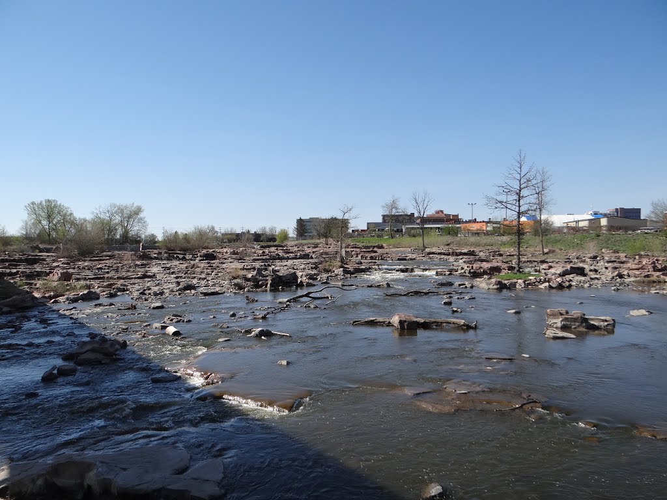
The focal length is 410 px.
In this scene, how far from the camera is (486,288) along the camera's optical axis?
21.0 meters

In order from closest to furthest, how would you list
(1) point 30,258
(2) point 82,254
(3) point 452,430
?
(3) point 452,430
(1) point 30,258
(2) point 82,254

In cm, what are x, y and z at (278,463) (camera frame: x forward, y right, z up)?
(482, -65, -253)

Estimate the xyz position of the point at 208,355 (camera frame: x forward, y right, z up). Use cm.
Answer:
(929, -286, -240)

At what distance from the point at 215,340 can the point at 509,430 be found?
7.50 meters

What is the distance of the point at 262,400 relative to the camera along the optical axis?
6.64m

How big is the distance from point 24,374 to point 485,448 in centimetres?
878

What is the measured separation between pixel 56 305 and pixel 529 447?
18.8 meters

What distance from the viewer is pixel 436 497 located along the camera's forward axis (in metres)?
4.15

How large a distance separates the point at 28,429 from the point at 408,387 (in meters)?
5.79

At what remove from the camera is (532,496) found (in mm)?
4156

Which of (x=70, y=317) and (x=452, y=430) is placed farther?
(x=70, y=317)

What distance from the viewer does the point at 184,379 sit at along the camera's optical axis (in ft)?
25.5

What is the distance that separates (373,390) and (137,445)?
374 cm

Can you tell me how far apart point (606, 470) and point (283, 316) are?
1075cm

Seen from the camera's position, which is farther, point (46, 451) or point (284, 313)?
point (284, 313)

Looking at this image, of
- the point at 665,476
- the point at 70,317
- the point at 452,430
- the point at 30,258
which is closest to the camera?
the point at 665,476

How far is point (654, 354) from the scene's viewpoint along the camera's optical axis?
8.91m

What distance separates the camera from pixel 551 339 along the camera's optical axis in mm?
10391

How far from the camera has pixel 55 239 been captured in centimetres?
6756

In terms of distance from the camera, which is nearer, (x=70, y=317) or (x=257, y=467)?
(x=257, y=467)

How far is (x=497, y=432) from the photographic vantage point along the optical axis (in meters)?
5.49

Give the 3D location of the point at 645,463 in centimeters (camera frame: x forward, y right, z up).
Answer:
(469, 359, -246)
